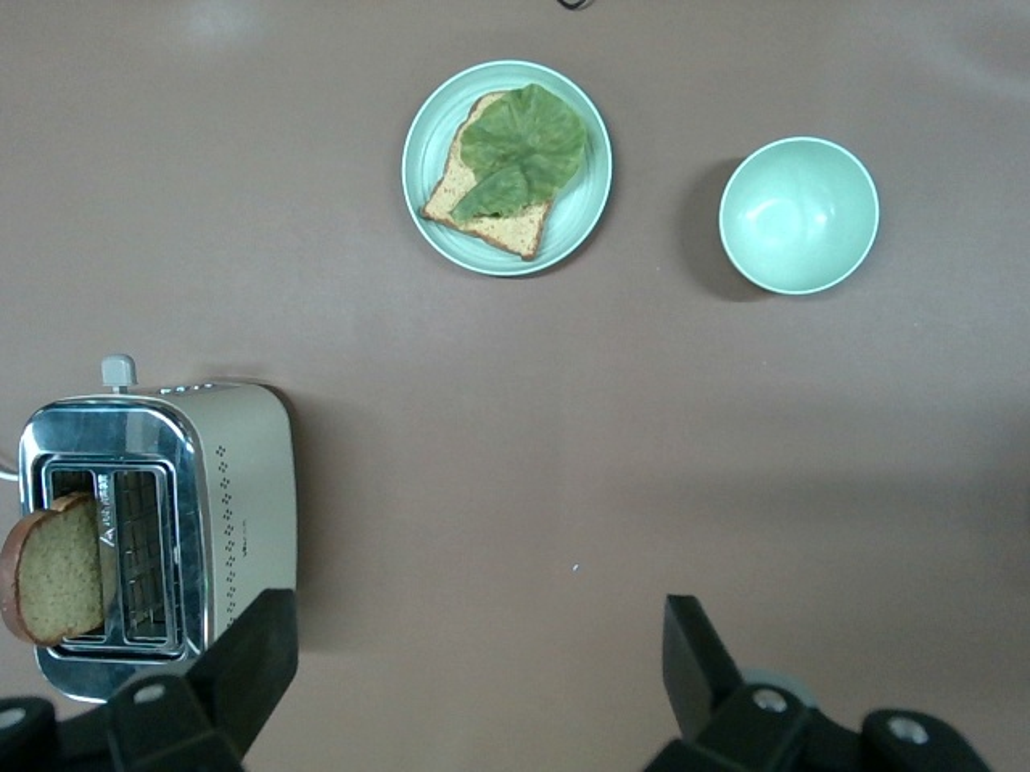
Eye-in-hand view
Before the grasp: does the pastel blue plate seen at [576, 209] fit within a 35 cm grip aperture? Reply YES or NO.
YES
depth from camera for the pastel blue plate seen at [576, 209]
The depth is 23.5 in.
